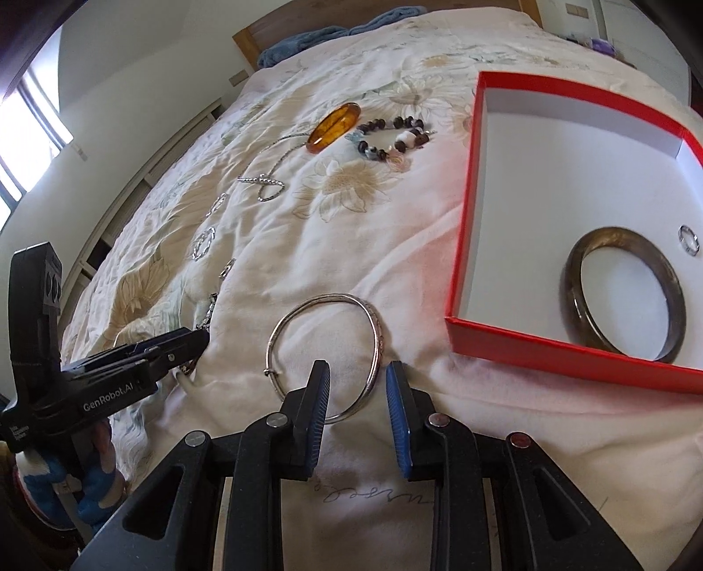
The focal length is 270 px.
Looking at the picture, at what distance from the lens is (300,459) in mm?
65

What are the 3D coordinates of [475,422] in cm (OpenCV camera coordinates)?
(4.2, 4.5, 8.5)

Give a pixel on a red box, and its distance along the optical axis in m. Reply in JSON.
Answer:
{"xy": [462, 245], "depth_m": 0.085}

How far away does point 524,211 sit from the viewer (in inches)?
4.68

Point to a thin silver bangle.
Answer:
(374, 325)

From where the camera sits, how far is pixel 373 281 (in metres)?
0.138

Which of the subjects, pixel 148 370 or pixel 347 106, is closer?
pixel 148 370

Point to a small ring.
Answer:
(689, 239)

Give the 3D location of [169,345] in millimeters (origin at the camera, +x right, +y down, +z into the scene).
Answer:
(-126, 31, 148)

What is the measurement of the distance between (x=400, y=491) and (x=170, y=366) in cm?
15.2

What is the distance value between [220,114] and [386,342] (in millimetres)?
2353

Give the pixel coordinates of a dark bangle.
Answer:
(672, 289)

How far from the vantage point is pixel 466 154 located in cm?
15.7

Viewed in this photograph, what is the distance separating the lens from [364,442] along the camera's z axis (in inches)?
3.90

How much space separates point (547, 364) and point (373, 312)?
0.082m

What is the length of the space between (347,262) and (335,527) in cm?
13.4

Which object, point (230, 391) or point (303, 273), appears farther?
point (303, 273)

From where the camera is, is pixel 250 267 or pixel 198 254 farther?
pixel 198 254

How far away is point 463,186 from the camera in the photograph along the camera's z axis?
0.476 feet

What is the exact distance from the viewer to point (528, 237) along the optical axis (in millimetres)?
112

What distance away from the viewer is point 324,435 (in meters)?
0.107
